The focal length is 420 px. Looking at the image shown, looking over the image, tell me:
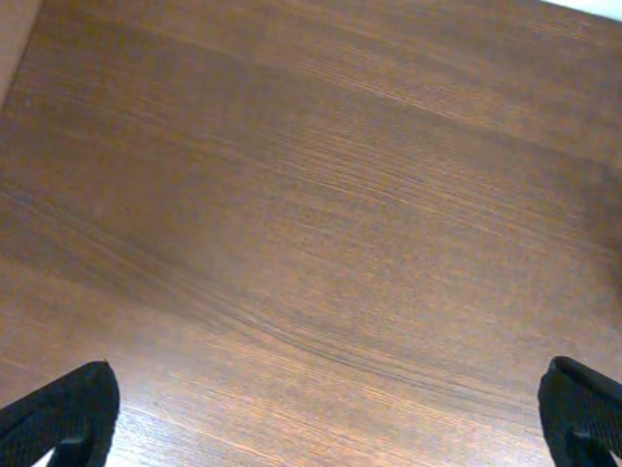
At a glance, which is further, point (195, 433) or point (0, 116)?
point (0, 116)

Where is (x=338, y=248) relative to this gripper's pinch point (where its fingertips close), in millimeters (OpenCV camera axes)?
(23, -19, 326)

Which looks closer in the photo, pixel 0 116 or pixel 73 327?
pixel 73 327

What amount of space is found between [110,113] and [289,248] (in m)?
0.243

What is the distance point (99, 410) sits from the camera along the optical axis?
9.1 centimetres

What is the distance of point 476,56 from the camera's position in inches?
16.67

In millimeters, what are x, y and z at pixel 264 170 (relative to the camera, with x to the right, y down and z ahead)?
(-47, -65, 437)

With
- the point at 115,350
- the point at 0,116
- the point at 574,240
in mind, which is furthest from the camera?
the point at 0,116

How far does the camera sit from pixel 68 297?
1.470 feet

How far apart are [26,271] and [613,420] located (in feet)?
1.712

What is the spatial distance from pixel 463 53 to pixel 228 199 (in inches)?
11.22

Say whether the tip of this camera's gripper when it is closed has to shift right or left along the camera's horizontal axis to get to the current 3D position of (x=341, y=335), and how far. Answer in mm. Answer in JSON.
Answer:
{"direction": "right", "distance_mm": 25}

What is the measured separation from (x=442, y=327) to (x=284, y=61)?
1.041ft

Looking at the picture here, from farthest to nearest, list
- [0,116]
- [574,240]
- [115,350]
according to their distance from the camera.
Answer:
[0,116] → [115,350] → [574,240]

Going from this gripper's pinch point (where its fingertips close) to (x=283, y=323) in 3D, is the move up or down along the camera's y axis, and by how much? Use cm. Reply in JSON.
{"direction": "down", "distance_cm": 5.5}

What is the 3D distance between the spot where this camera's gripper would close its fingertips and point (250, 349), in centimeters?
34.2

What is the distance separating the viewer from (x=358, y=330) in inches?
16.19

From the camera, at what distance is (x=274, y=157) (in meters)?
0.438

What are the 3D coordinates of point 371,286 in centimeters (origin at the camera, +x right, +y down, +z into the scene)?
(6.0, 5.2, 41.4)

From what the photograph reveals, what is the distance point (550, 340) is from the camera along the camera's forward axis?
0.390 metres

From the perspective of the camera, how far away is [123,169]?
0.455 metres

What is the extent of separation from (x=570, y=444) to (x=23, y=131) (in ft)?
1.821

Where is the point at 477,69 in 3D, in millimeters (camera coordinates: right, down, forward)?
(172, -169, 422)

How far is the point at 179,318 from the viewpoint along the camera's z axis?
1.420ft

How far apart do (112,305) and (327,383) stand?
0.233 m

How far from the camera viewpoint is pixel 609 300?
1.267 ft
